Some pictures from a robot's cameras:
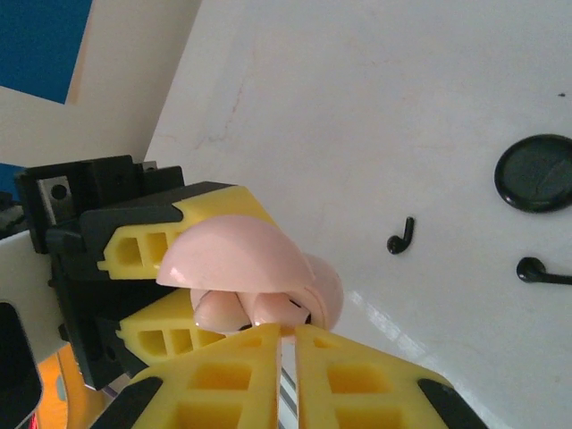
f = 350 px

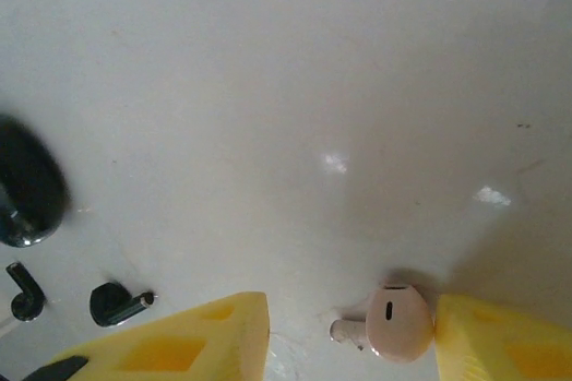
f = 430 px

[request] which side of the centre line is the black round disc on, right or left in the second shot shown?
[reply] left
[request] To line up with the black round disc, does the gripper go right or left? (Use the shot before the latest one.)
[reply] right
